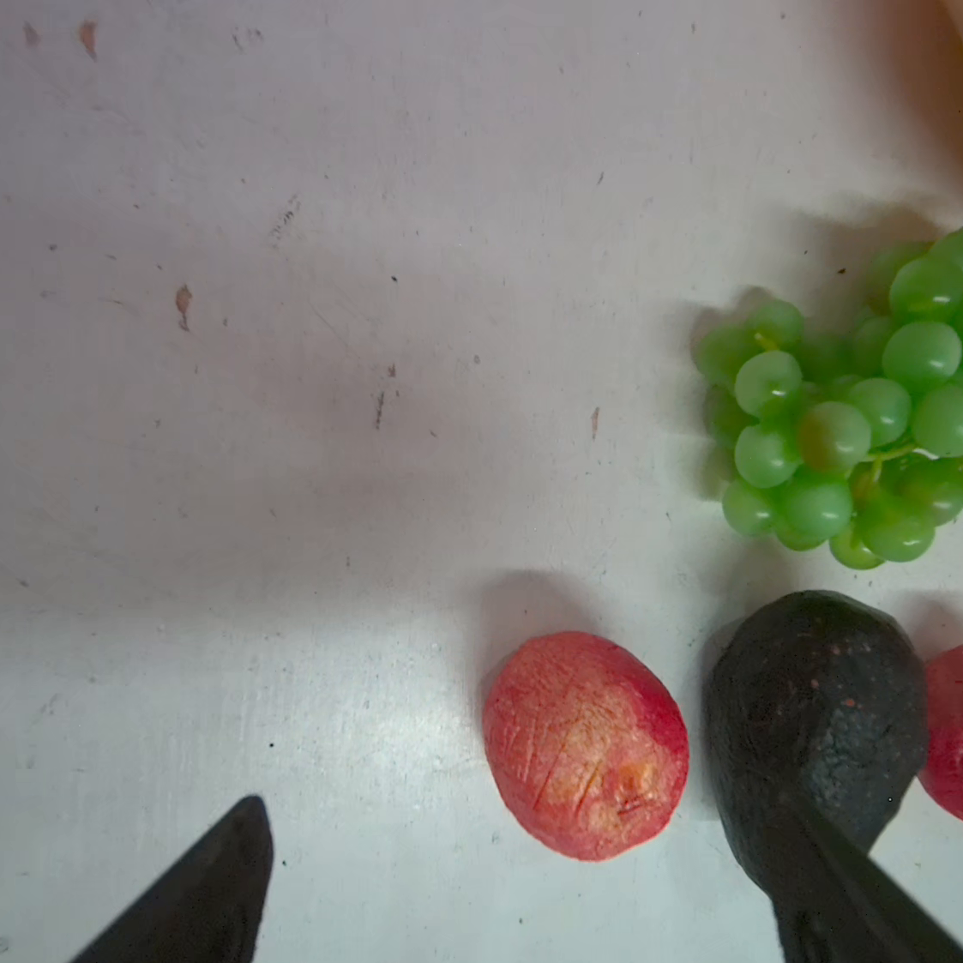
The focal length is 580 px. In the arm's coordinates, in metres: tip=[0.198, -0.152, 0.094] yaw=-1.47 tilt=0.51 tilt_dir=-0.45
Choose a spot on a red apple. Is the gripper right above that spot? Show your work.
Red apple: pixel (586, 731)
Where the gripper would land: (428, 670)
Offset right in the picture ≈ 0.033 m
Offset up in the picture ≈ -0.004 m
Picture right, in the arm's axes = (cos(yaw), sin(yaw)) = (cos(-1.47), sin(-1.47)) = (0.101, -0.995)
Picture up, in the arm's axes = (-sin(yaw), cos(yaw)) = (0.995, 0.101)
Move = offset right × picture right + offset up × picture up = 0.033 × (0.101, -0.995) + (-0.004) × (0.995, 0.101) = (-0.001, -0.033) m
Goal = tip + move = (0.198, -0.152) + (-0.001, -0.033) = (0.197, -0.185) m
Distance to move = √((-0.001)² + (-0.033)²) = 0.033 m
Lined up (within 0.02 m)? 0.033 ≥ 0.02, so no
